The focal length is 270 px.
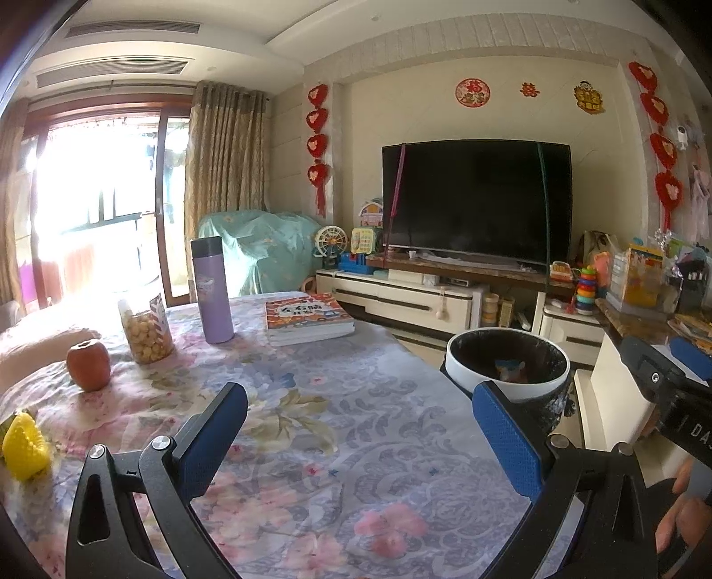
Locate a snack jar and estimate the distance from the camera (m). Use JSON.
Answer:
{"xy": [145, 328], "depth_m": 0.345}

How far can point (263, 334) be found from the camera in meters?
0.475

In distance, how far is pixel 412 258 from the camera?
1.566 metres

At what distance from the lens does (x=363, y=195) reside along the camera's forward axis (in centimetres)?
194.1

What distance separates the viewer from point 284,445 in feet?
0.760

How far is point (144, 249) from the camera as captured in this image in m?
2.422

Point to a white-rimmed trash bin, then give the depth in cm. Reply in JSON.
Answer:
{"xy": [507, 356], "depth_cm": 42.1}

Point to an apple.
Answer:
(88, 365)

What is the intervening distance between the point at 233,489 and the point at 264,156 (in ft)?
9.252

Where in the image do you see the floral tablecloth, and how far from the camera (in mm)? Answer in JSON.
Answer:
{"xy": [312, 446], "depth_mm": 233}

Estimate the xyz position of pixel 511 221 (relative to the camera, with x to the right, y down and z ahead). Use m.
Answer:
(0.791, -0.451, 1.237)

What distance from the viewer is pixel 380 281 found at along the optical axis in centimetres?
162.2

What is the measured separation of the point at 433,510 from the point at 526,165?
59.46 inches

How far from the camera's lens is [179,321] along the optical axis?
53.2cm

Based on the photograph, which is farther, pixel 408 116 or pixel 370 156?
pixel 370 156

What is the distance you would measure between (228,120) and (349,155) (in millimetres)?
1200

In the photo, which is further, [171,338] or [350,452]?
[171,338]

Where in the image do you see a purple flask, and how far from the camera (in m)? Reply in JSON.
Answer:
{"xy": [212, 289], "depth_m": 0.415}

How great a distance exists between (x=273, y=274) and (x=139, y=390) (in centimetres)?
147.0

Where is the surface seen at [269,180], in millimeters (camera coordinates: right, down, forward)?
(-914, -1272, 2442)

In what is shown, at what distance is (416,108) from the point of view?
1.497 metres

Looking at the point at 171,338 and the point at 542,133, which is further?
the point at 542,133
